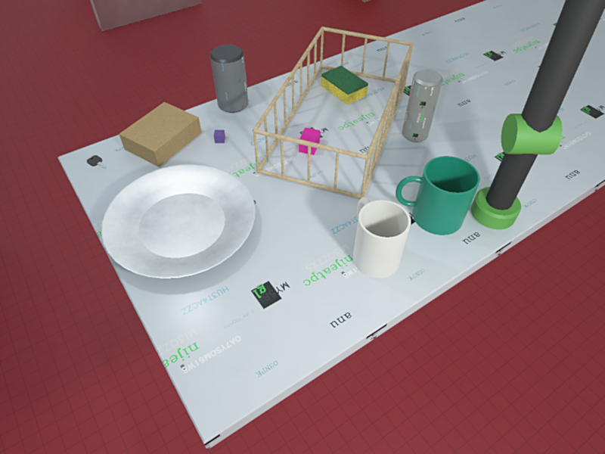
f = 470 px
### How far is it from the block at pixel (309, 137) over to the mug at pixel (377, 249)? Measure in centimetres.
Around 31.9 cm, point to point.

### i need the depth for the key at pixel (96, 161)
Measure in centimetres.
Somewhere near 88.4 cm.

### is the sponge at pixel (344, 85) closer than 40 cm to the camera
No

